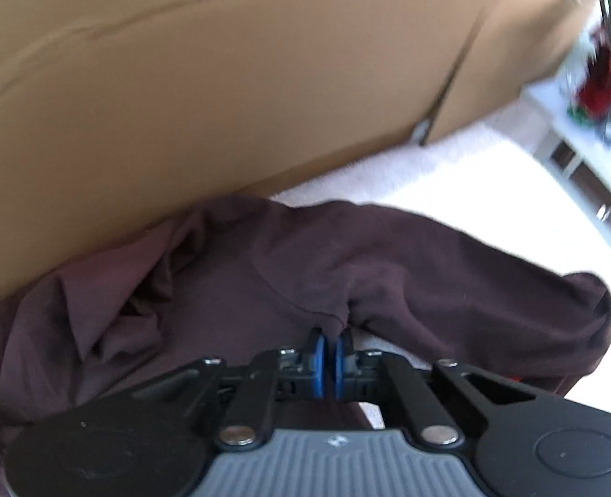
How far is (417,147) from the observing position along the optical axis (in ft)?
0.849

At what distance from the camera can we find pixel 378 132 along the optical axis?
0.233 m

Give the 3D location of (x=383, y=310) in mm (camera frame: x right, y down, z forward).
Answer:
(38, 31, 165)

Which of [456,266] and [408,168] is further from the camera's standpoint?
[408,168]

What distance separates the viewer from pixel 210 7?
0.329ft

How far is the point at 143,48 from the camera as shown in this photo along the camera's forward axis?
0.100 metres

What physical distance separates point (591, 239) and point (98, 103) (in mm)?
341

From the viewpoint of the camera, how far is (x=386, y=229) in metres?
0.189

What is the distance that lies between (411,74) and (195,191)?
0.492 feet

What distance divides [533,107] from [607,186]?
0.404ft

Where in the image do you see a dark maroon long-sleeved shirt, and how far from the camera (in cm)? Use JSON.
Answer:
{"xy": [422, 267], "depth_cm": 18.2}

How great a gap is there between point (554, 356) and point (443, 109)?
7.69 inches

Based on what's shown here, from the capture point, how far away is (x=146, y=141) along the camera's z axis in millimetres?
139

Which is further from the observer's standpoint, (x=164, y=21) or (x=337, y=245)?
(x=337, y=245)

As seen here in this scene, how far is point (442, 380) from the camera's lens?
0.270 feet

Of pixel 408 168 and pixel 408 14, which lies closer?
pixel 408 14

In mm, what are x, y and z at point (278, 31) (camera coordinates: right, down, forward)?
(-13, -91, 125)

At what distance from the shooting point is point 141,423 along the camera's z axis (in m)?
0.060
